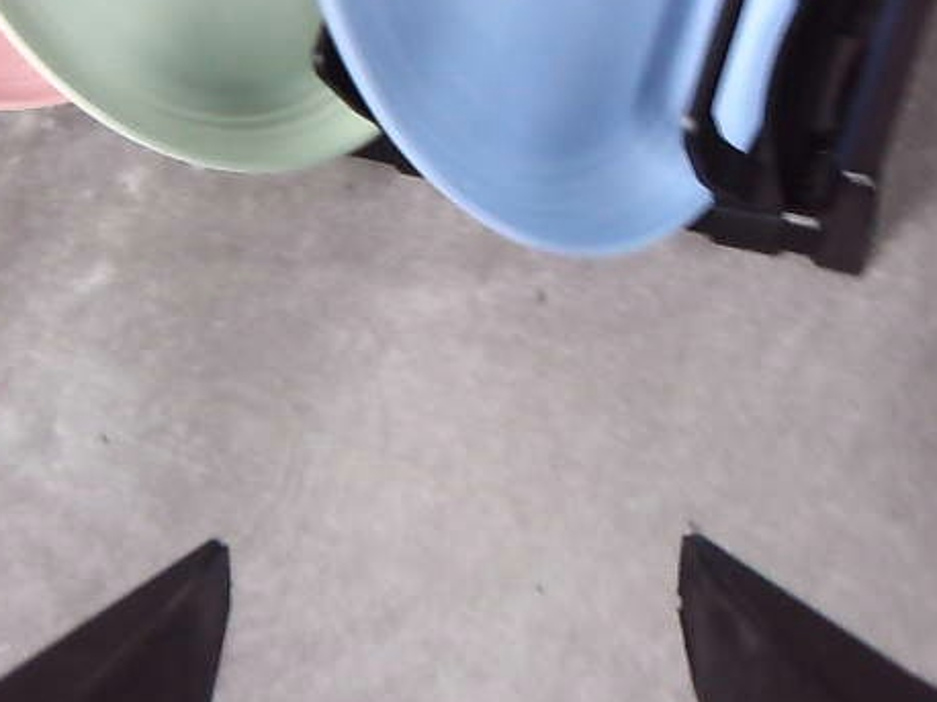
- What translation, sideways and vertical only, points the jaws at the blue plate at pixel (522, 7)?
- 0.022 meters right / 0.067 meters up
- How far past the fingertips, in the pointing direction, is the blue plate?
- 0.203 meters
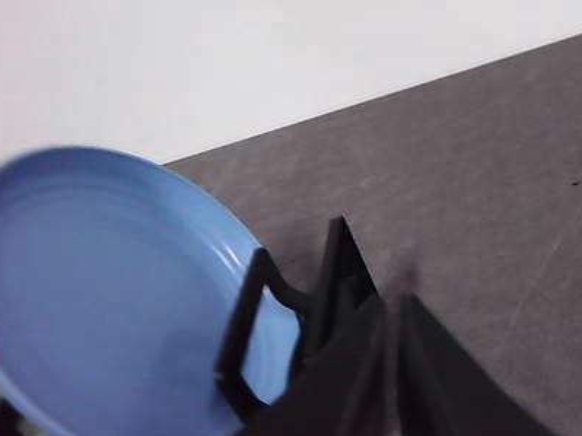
- How far past the fingertips, in the pointing direction, is the blue plate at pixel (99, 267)?
- 0.211 meters
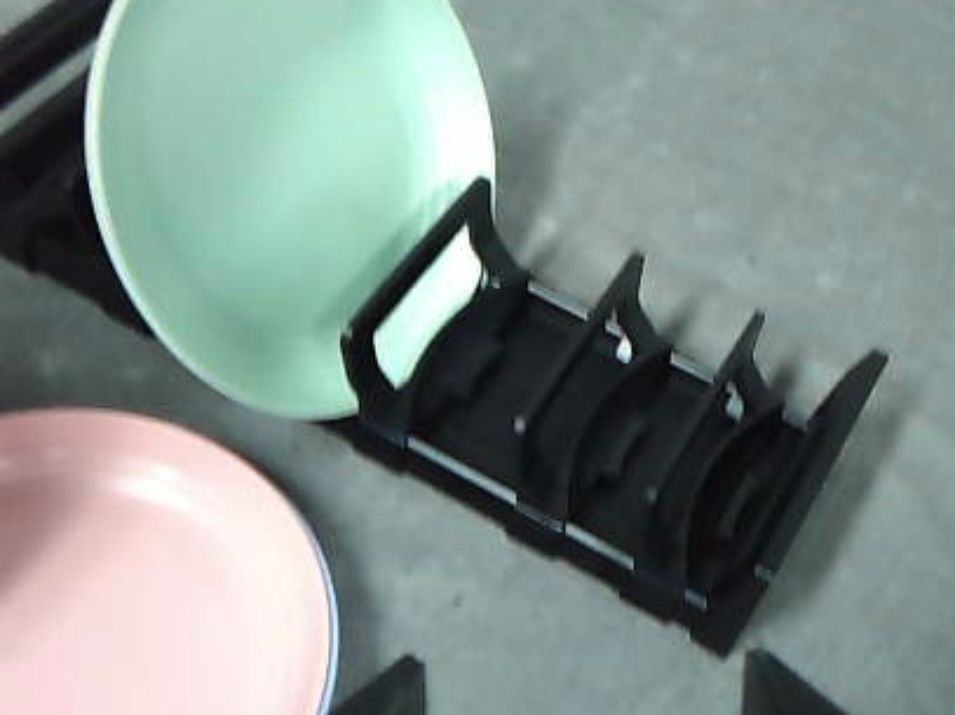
- How far past the fingertips, in the pointing direction, is the pink plate at pixel (76, 608)?
- 0.256 meters
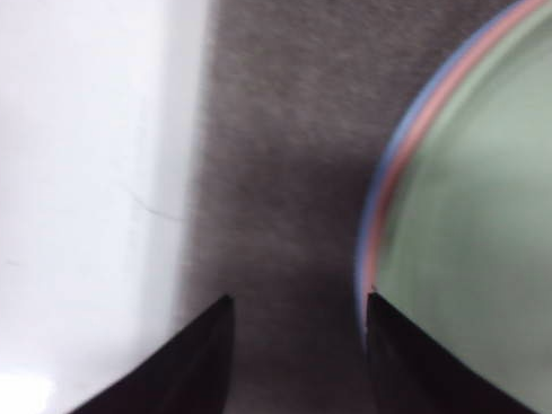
- How far past the fingertips, in the pointing direction, is the pale green plate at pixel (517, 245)?
- 0.066 meters
